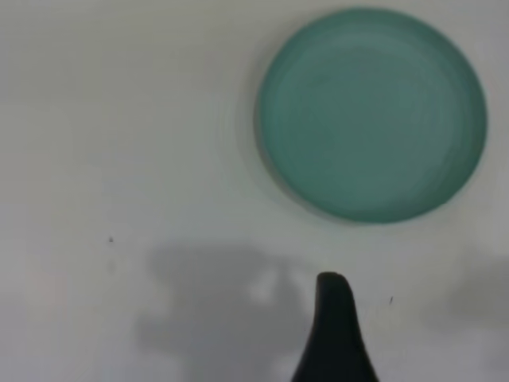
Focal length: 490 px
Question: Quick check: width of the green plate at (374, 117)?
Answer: ~0.200 metres

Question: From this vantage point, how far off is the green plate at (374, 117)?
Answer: ~0.449 metres

